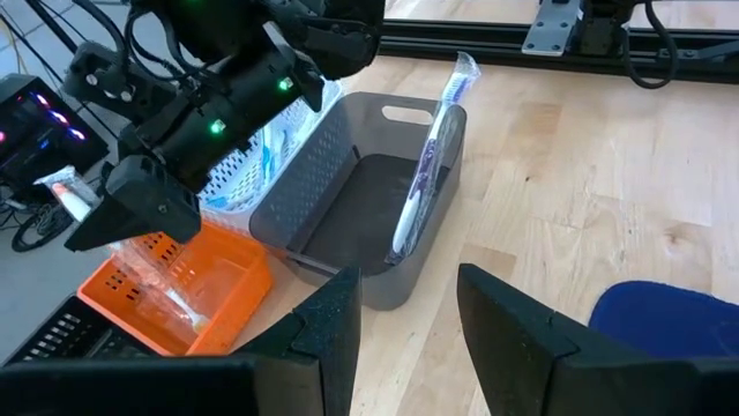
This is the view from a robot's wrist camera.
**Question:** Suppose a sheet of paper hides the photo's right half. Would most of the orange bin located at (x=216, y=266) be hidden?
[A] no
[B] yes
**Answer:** [A] no

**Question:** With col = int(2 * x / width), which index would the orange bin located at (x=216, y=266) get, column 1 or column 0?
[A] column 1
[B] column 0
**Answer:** [B] column 0

